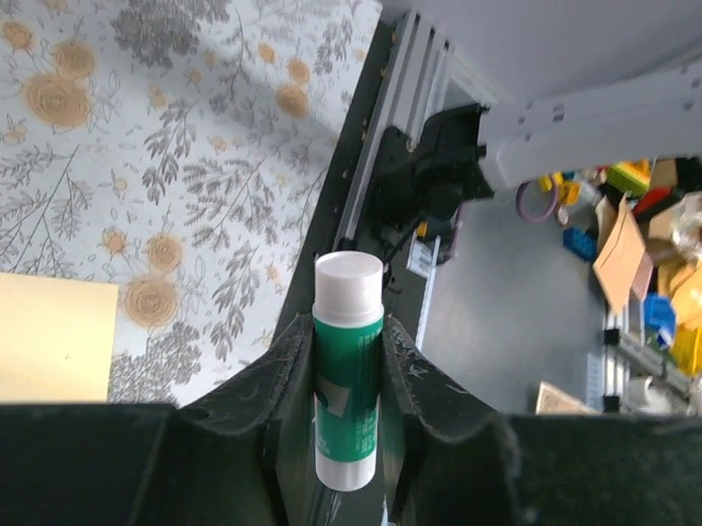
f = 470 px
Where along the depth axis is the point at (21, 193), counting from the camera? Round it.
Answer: The point at (21, 193) sits about 13 inches away.
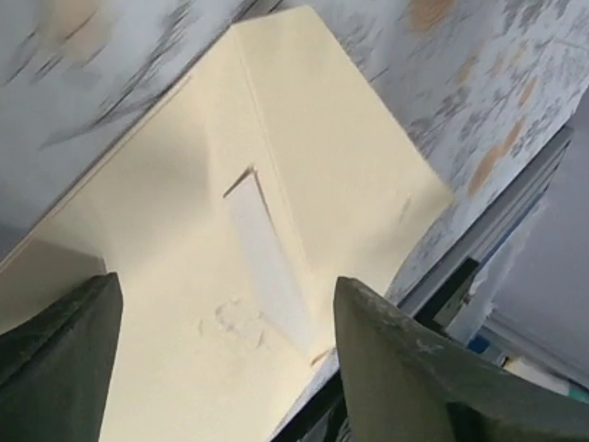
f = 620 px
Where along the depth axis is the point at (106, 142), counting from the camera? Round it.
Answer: The point at (106, 142) sits about 5 inches away.
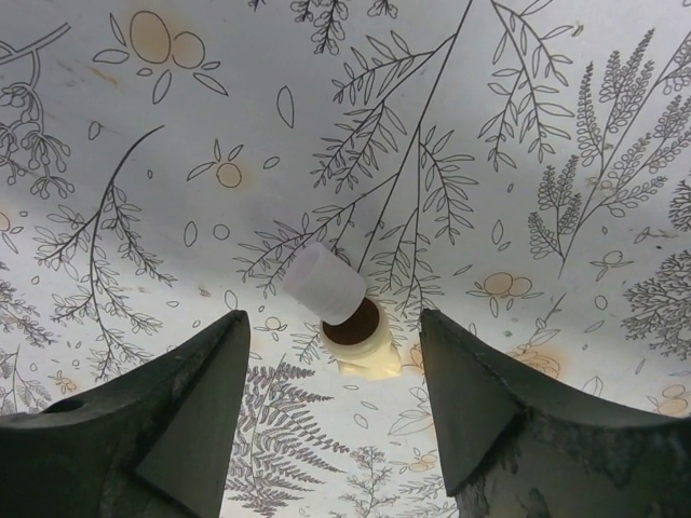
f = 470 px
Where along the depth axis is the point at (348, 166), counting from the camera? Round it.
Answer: The point at (348, 166) sits about 5 inches away.
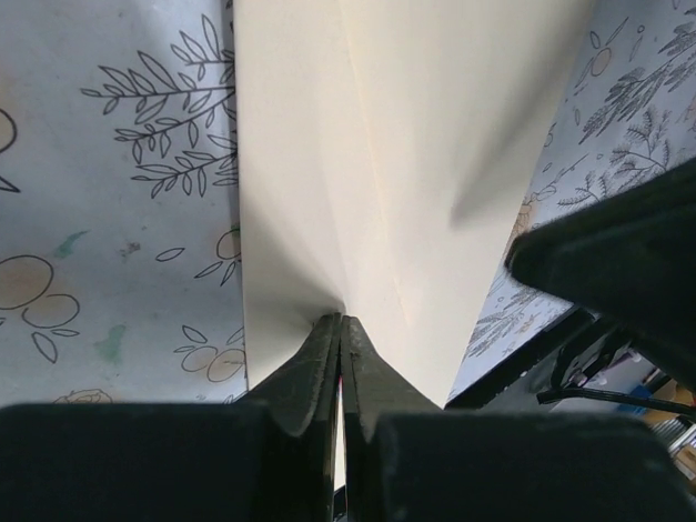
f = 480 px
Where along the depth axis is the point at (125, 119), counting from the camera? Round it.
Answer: The point at (125, 119) sits about 3 inches away.
